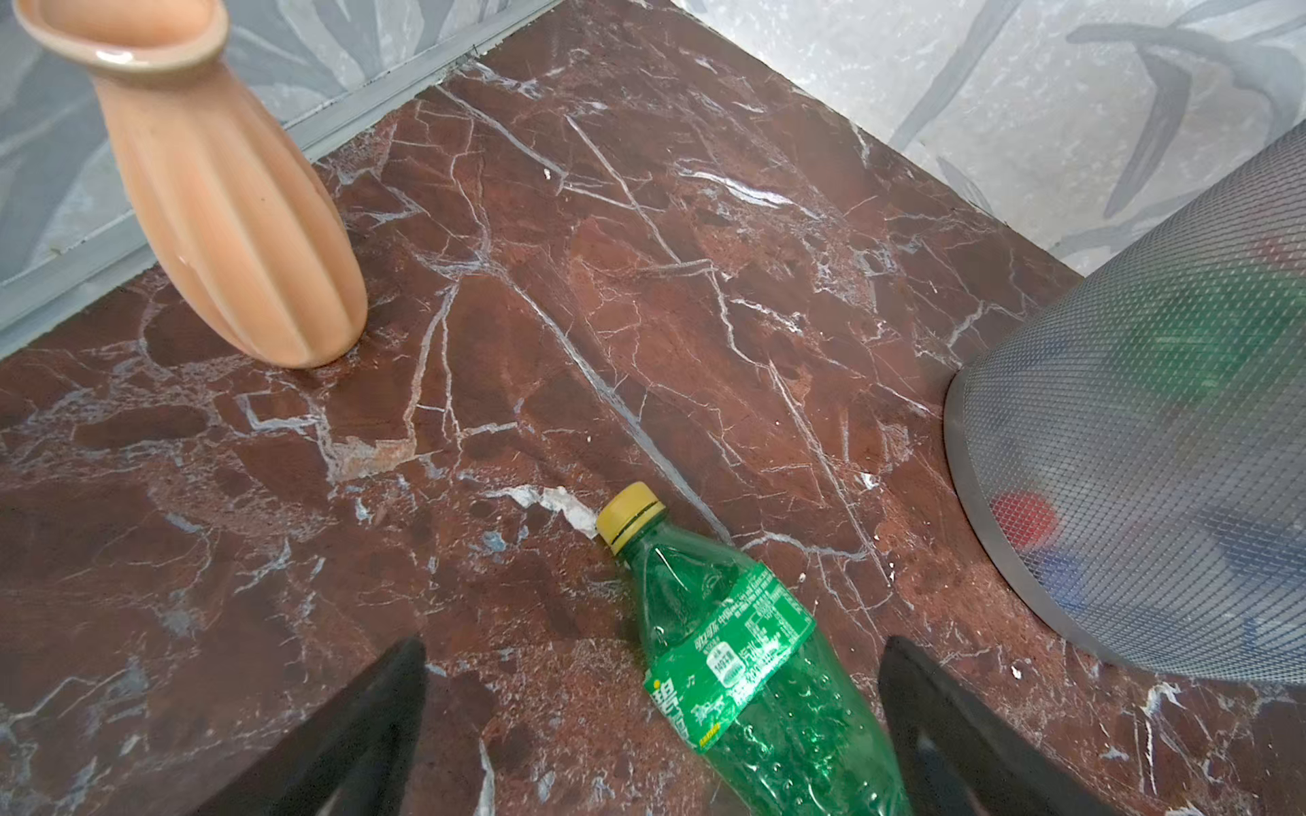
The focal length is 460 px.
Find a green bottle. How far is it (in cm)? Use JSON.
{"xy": [755, 692], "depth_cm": 17.7}
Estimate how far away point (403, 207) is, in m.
0.266
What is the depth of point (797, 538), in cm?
25.2
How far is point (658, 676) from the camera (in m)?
0.181
